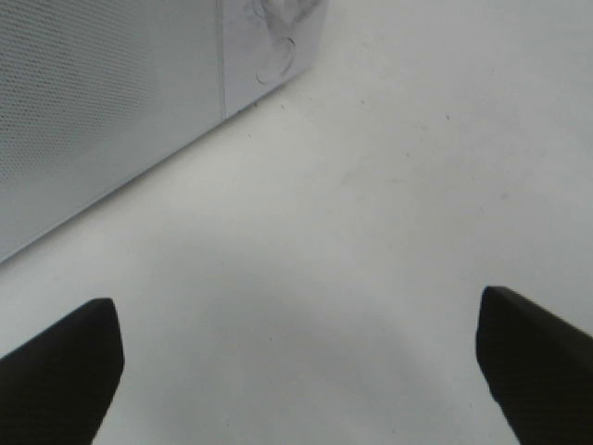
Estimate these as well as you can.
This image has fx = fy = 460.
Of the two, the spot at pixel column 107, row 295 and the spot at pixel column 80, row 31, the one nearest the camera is the spot at pixel column 80, row 31.
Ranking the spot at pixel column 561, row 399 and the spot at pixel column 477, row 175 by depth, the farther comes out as the spot at pixel column 477, row 175.
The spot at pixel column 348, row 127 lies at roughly 357 millimetres from the camera.
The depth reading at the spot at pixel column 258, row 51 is 305 millimetres.
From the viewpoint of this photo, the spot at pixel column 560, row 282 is 309 millimetres away.
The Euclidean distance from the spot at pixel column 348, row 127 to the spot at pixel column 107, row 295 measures 209 millimetres.
